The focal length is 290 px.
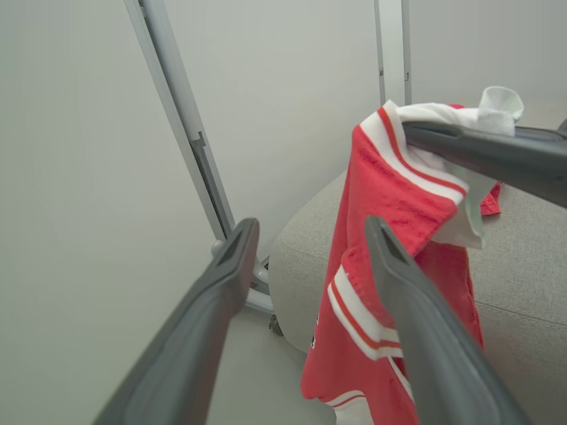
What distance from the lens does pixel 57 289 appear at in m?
0.504

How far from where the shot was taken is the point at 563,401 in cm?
25.2

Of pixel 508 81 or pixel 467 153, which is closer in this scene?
pixel 467 153

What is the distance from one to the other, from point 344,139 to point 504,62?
67.6 cm

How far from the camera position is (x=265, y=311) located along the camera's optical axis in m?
0.760

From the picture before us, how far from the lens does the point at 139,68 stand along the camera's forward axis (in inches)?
21.78

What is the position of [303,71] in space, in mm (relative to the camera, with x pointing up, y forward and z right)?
(459, 915, 67)

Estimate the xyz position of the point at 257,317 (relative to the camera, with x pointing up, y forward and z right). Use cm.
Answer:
(-29.0, 81.9, -7.0)

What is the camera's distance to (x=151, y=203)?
2.002ft

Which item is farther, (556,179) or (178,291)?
(178,291)

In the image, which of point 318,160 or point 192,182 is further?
point 318,160

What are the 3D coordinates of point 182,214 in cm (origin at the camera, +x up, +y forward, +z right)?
(-0.4, 66.5, -22.0)

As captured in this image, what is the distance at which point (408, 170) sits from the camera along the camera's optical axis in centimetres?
12.2

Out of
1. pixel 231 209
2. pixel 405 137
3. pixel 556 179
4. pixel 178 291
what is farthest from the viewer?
pixel 231 209

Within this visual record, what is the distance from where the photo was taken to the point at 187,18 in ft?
1.980

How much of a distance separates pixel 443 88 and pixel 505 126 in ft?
4.407

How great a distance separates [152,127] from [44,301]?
1.138 feet

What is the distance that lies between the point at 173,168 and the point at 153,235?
0.145 meters

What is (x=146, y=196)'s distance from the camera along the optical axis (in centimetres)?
59.9

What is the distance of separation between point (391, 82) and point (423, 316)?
5.102 ft

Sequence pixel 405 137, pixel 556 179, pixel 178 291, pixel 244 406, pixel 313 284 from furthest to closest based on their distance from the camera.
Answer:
pixel 178 291 > pixel 244 406 > pixel 313 284 > pixel 405 137 > pixel 556 179

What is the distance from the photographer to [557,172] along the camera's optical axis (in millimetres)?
97

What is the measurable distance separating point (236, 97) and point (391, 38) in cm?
97.0
